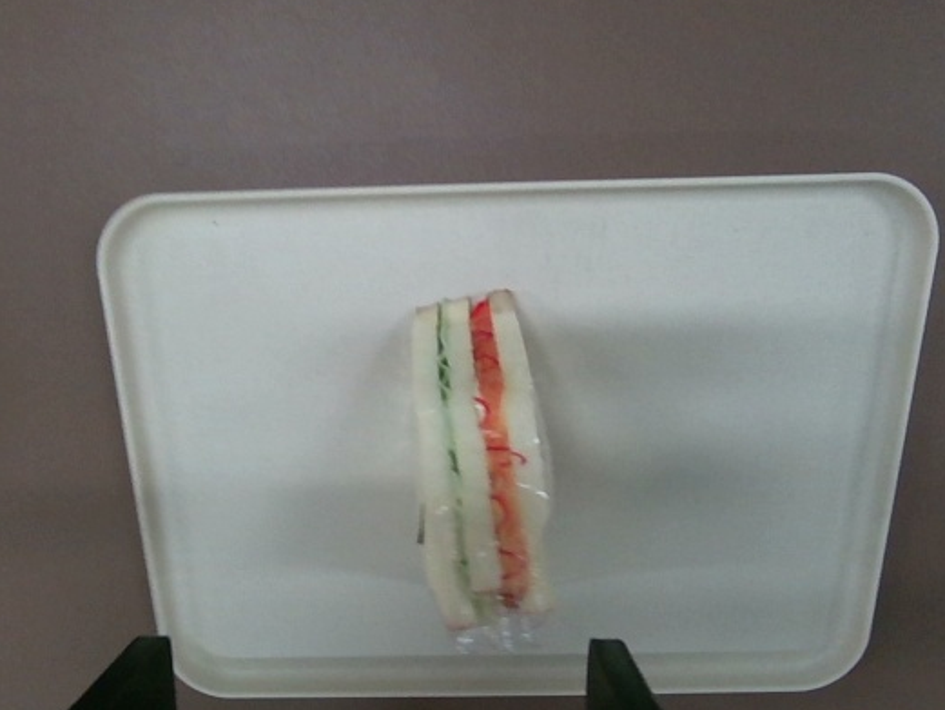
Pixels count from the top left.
1. the sandwich how wide
Tell me briefly.
For the sandwich, the width is 5.3 cm.
2. How far from the camera would you say the sandwich is? Tell me briefly.
From the viewpoint of this photo, the sandwich is 28.7 cm away.
